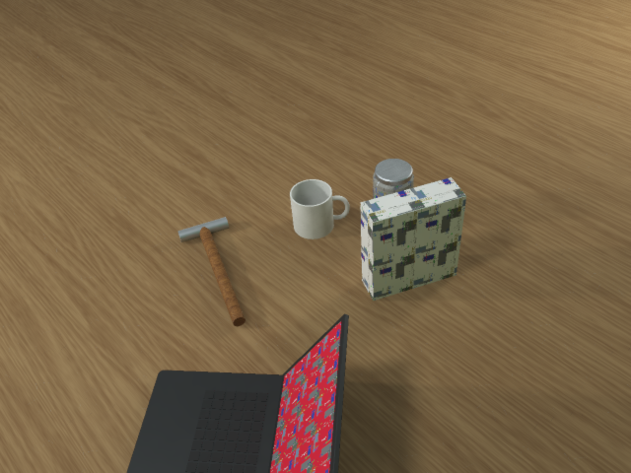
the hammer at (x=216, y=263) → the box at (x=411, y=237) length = 1.4 feet
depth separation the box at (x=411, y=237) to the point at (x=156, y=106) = 2.2 feet
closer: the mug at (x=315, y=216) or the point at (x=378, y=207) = the point at (x=378, y=207)
